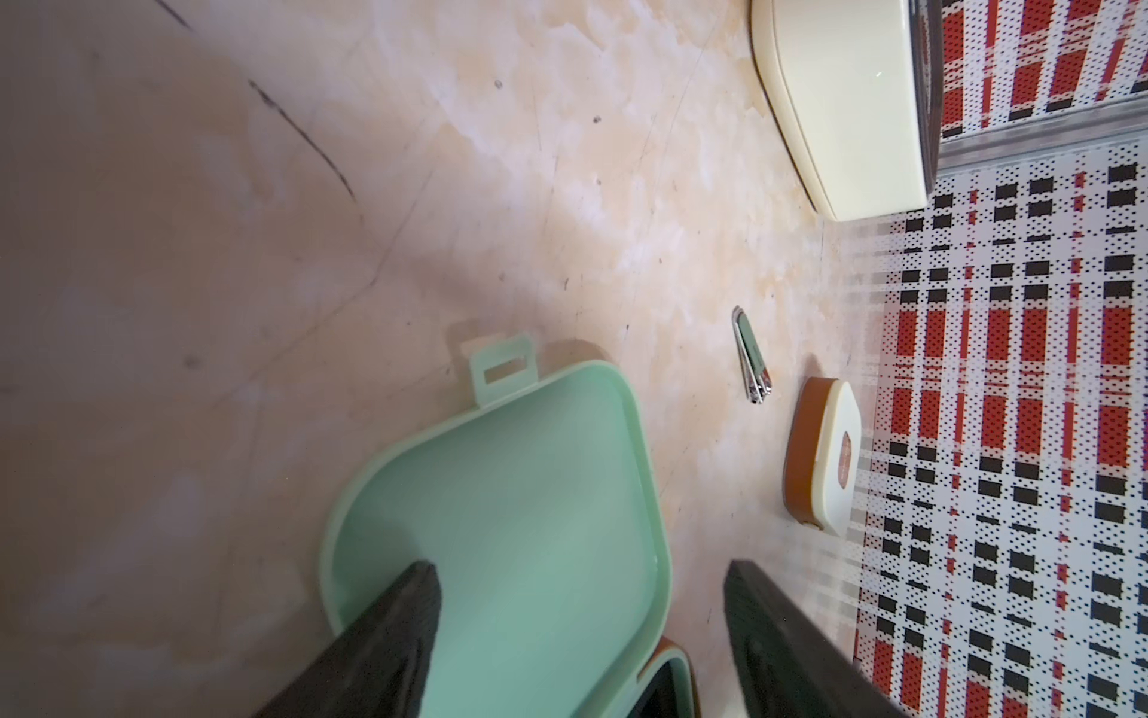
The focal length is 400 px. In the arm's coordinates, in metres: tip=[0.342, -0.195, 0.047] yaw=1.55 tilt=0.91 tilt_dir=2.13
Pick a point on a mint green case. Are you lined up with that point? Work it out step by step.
Mint green case: pixel (516, 495)
Going straight down, the gripper lands at: (501, 542)
Error right in the picture: about 0.005 m
Error up in the picture: about 0.011 m
Picture right, in the arm's axes = (cos(yaw), sin(yaw)) = (cos(1.55), sin(1.55)) = (0.021, 1.000)
Picture up, in the arm's axes = (-sin(yaw), cos(yaw)) = (-1.000, 0.021)
Move = error right * picture right + error up * picture up = 0.005 * (0.021, 1.000) + 0.011 * (-1.000, 0.021) = (-0.011, 0.005) m
Goal = tip + move = (0.342, -0.195) + (-0.011, 0.005) = (0.331, -0.190) m
Distance to move = sqrt((-0.011)^2 + 0.005^2) = 0.012 m
Lined up (within 0.02 m)? 0.012 < 0.02, so yes
